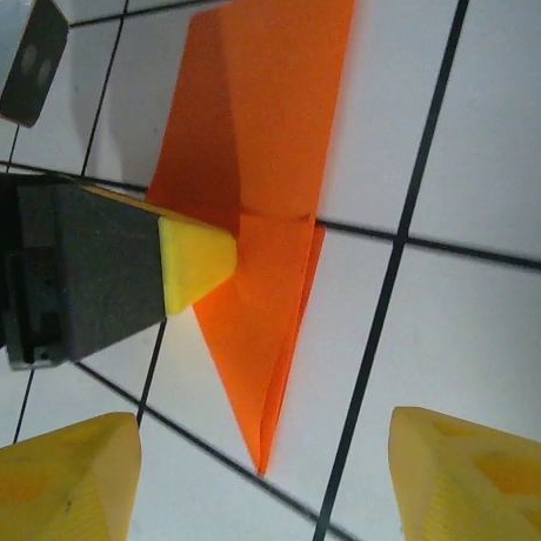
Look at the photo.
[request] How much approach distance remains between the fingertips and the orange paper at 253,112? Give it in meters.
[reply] 0.143 m.
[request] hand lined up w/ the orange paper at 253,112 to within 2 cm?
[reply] Nope.
